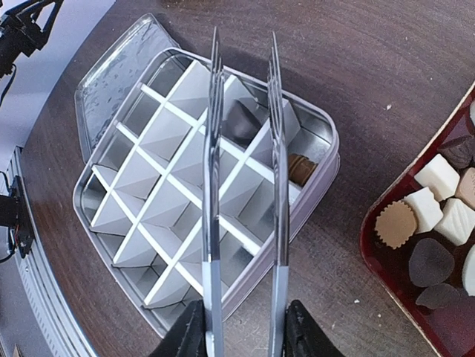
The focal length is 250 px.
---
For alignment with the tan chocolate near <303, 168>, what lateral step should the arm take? 41 millimeters to the right
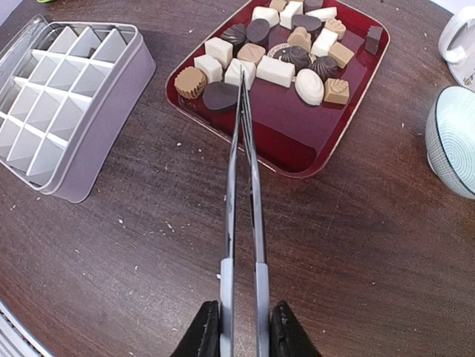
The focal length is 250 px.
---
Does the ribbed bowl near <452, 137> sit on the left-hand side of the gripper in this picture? no
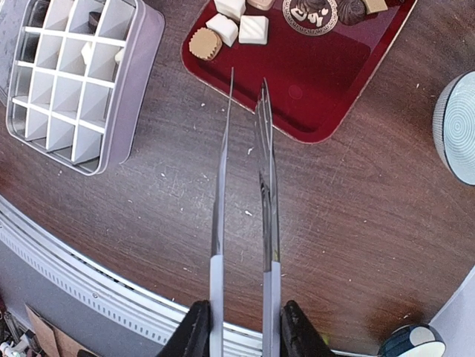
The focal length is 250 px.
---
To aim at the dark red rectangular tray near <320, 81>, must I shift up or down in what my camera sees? up
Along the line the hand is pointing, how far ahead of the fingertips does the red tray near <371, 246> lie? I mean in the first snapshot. 56 millimeters
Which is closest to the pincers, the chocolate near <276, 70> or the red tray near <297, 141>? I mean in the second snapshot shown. the red tray
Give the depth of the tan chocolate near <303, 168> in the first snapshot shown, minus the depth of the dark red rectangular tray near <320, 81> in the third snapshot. -54 millimeters
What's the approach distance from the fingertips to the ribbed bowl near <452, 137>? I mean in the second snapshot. 141 millimeters
